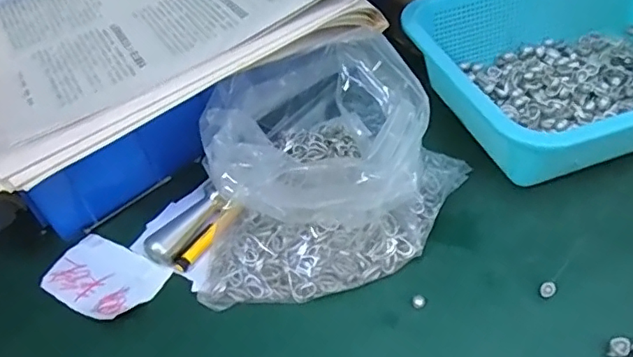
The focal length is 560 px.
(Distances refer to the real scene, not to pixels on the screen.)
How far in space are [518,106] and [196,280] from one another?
0.281 metres

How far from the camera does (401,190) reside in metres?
0.331

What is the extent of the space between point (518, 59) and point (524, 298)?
0.764ft

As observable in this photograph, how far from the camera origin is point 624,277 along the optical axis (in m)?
0.351

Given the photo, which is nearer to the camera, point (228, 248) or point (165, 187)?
point (228, 248)

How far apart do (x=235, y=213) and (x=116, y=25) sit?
16.2cm

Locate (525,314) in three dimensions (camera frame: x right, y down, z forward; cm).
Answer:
(12.6, 8.2, 33.6)

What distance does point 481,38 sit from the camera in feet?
1.580

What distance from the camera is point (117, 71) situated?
0.359m

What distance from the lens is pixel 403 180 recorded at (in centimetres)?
32.9

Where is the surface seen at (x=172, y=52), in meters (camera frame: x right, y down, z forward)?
(-0.094, -0.082, 0.364)

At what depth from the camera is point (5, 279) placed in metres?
0.388

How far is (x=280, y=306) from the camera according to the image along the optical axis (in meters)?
0.353

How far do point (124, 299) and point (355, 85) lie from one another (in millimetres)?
208

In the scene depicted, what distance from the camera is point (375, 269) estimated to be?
35.7 centimetres

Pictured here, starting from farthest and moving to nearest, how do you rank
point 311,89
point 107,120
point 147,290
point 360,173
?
1. point 311,89
2. point 147,290
3. point 107,120
4. point 360,173

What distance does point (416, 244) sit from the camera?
363mm

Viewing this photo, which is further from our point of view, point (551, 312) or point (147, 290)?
point (147, 290)

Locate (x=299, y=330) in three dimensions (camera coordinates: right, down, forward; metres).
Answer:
(-0.011, 0.094, 0.344)

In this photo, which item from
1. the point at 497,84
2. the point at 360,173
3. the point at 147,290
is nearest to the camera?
the point at 360,173

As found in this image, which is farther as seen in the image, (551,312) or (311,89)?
(311,89)

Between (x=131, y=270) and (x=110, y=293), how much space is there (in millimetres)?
20

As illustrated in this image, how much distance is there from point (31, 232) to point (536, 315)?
354 millimetres
